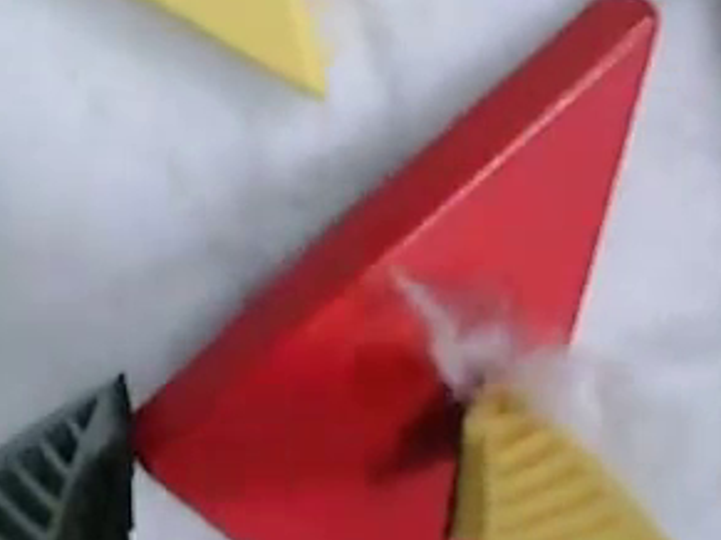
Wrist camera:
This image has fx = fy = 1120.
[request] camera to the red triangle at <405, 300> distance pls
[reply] roughly 11.3 centimetres
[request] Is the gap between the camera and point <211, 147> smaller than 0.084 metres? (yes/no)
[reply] no
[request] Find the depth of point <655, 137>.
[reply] roughly 11.7 centimetres
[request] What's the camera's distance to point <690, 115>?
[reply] roughly 11.6 centimetres
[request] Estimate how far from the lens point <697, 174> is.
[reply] roughly 12.0 centimetres
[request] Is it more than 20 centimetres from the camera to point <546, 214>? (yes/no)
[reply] no
